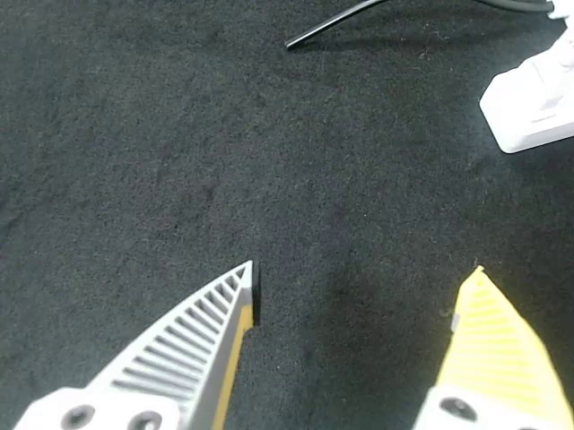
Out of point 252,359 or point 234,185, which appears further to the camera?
point 234,185

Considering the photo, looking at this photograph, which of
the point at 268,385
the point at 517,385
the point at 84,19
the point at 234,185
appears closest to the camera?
the point at 517,385

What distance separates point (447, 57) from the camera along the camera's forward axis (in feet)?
0.630

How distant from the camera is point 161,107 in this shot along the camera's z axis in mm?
199

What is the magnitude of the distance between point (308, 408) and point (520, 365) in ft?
0.291

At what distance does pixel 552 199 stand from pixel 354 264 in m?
0.086

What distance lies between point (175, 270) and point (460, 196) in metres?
0.125

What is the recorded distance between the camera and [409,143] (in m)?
0.181

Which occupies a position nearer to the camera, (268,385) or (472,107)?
(268,385)

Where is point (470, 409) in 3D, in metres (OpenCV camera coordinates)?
(0.034, 0.035, 0.072)

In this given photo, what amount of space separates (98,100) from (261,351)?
144mm

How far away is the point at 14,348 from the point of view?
6.74 inches

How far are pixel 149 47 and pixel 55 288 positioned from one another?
125 mm

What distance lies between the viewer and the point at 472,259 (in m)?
0.164

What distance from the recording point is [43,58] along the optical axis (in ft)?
0.706

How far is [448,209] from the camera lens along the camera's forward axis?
17.1cm

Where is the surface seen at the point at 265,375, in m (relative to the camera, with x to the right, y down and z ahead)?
(-0.005, 0.064, 0.159)

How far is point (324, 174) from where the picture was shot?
0.180 meters

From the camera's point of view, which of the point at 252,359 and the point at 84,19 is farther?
the point at 84,19

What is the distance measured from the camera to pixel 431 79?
18.9 centimetres

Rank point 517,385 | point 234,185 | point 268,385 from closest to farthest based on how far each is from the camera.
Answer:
point 517,385
point 268,385
point 234,185

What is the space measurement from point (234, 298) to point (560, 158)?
0.503ft

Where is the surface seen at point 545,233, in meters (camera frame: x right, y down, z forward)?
(0.108, 0.009, 0.165)
